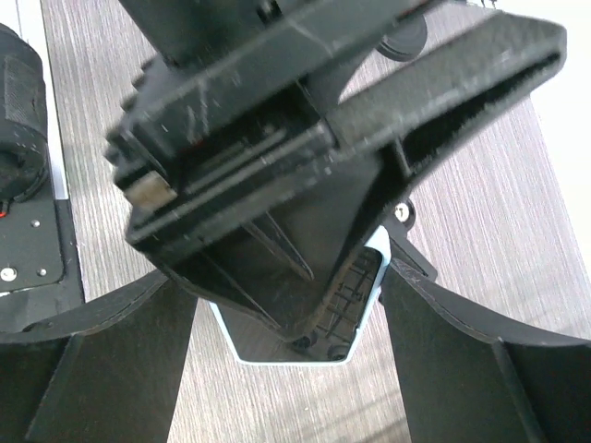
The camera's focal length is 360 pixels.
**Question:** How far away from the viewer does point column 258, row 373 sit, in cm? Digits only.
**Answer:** 34.2

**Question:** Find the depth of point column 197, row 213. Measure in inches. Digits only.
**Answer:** 3.0

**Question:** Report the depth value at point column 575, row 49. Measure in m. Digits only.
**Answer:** 0.599

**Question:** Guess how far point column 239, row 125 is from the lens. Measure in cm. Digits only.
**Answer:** 8.1

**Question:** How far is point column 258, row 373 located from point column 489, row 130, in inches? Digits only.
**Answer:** 19.5

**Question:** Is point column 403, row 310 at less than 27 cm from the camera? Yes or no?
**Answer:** Yes

